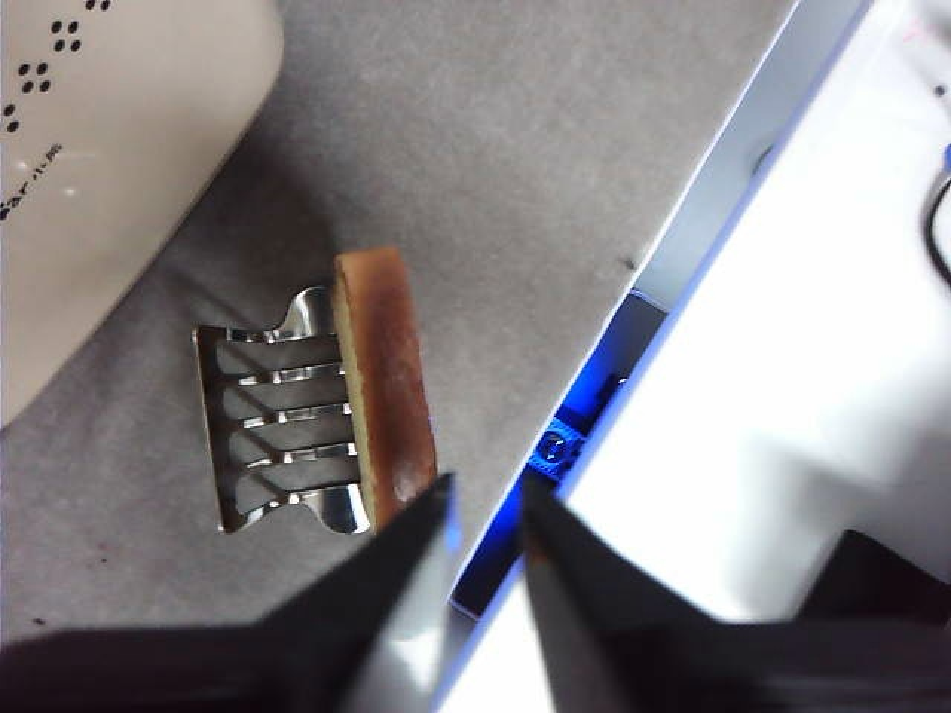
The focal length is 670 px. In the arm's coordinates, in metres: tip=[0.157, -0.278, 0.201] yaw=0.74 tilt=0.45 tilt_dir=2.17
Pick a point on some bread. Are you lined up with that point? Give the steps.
Bread: pixel (375, 320)
Spot straight below the gripper: (462, 447)
Gap right in the picture: about -0.027 m
Gap up in the picture: about 0.043 m
Picture right, in the arm's axes = (cos(yaw), sin(yaw)) = (cos(0.74), sin(0.74)) = (0.738, 0.674)
Picture up, in the arm's axes = (-sin(yaw), cos(yaw)) = (-0.674, 0.738)
Move = gap right * picture right + gap up * picture up = -0.027 * (0.738, 0.674) + 0.043 * (-0.674, 0.738) = (-0.049, 0.014) m
Goal = tip + move = (0.157, -0.278) + (-0.049, 0.014) = (0.108, -0.264) m
Distance to move = sqrt((-0.049)^2 + 0.014^2) = 0.051 m
Lined up (within 0.02 m)? 0.051 >= 0.02, so no
